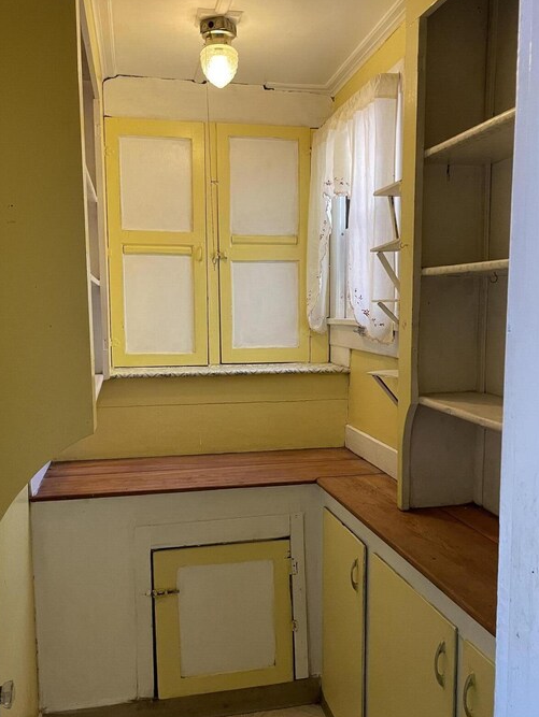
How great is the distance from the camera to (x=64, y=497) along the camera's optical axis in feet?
7.58

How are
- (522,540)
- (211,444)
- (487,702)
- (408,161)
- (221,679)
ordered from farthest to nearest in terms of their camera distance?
1. (211,444)
2. (221,679)
3. (408,161)
4. (487,702)
5. (522,540)

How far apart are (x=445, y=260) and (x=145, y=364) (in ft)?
4.98

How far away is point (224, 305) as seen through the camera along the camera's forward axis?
3017 mm

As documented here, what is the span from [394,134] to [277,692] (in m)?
2.12

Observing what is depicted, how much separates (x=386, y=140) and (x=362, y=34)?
480 mm

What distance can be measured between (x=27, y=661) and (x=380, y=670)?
1.16 m

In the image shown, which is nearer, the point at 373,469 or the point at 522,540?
the point at 522,540

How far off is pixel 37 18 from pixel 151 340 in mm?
1654

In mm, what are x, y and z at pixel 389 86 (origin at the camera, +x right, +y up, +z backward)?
(411, 926, -2292)

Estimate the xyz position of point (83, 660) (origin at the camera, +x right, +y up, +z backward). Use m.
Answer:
(-0.68, -1.11, -2.34)

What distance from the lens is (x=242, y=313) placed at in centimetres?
305

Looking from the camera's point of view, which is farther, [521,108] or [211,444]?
[211,444]

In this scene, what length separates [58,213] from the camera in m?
1.49

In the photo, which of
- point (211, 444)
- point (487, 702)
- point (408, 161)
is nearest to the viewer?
point (487, 702)

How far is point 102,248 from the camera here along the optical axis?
8.44 feet

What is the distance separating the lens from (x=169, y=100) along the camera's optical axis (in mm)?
2914

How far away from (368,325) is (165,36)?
1309 mm

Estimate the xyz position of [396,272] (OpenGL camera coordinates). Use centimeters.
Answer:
(44, 29, -228)

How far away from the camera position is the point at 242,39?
8.27ft

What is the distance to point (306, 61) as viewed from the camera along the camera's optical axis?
108 inches

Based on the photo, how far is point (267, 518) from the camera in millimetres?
2470
